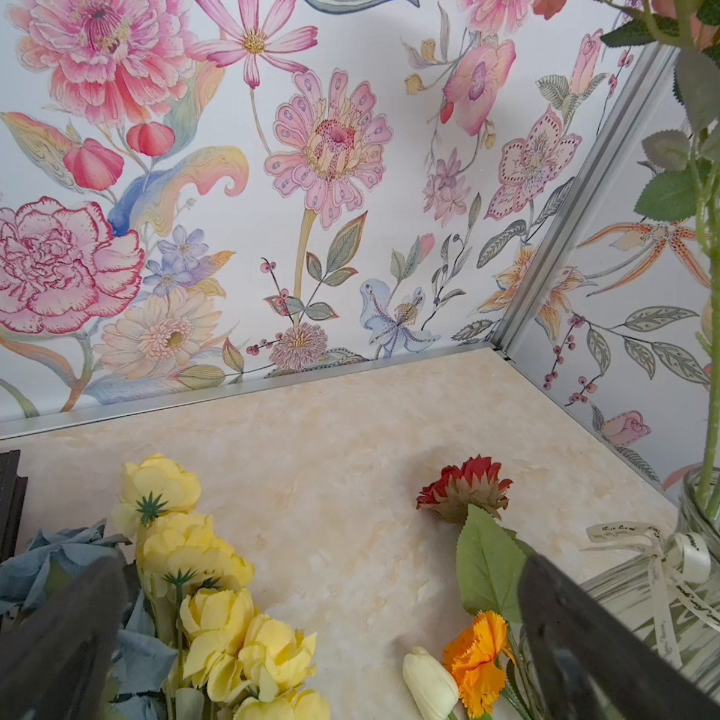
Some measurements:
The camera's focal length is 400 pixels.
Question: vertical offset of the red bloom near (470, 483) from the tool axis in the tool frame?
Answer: The up/down move of the end effector in its own frame that lines it up with the red bloom near (470, 483) is 20.9 centimeters down.

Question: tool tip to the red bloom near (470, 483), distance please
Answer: The separation between the fingertips and the red bloom near (470, 483) measures 35.5 centimeters.

